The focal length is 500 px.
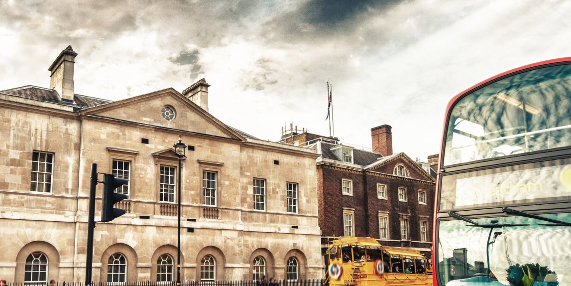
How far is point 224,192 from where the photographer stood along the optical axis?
2835cm

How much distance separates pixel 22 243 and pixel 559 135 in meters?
21.6

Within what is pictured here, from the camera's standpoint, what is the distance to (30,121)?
892 inches

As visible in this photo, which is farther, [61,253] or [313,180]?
[313,180]

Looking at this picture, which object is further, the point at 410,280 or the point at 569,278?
the point at 410,280

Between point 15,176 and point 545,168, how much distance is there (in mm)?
21954

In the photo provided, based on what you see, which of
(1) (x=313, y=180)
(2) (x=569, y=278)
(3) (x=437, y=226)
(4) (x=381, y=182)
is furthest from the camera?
(4) (x=381, y=182)

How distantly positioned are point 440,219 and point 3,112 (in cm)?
2154

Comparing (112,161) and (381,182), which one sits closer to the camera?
(112,161)

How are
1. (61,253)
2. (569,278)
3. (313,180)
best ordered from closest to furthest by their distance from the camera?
(569,278) < (61,253) < (313,180)

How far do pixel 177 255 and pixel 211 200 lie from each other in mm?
3851

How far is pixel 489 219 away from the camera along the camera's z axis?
636 cm

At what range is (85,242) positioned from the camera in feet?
75.0

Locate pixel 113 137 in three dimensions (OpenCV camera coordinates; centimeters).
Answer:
(-891, -21, 2494)

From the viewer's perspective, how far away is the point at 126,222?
24.0m

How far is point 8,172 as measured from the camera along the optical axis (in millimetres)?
21613

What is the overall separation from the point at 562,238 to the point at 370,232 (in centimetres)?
3325

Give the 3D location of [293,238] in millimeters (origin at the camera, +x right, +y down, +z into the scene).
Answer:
(356, 6013, 30668)

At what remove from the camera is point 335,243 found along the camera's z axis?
2299 centimetres

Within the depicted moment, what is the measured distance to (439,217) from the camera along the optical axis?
6.75 m

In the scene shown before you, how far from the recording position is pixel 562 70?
667 cm

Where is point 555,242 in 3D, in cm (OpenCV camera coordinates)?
(298, 115, 586)

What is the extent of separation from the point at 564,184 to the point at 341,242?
56.5ft
